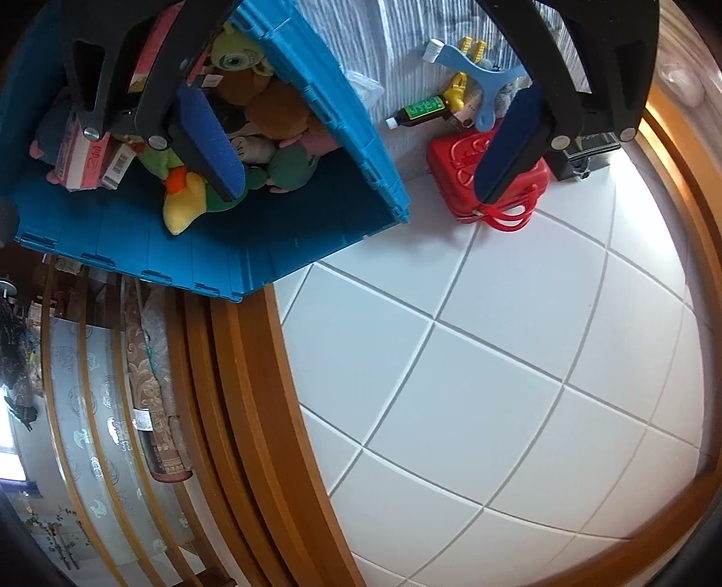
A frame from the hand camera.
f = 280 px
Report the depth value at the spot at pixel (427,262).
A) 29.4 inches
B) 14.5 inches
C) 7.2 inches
A
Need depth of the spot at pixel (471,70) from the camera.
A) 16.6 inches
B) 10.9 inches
A
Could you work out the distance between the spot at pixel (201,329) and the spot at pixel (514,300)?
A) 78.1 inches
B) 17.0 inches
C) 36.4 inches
C
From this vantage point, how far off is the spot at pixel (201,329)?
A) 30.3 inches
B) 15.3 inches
A
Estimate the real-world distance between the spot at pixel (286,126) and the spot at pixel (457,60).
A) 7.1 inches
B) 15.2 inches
B
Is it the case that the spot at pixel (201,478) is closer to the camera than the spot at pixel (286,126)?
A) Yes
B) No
B
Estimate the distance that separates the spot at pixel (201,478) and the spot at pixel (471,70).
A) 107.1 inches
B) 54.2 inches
B
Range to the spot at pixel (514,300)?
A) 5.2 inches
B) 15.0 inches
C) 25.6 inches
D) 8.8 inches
C
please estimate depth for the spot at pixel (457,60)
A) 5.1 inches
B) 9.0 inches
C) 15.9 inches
C
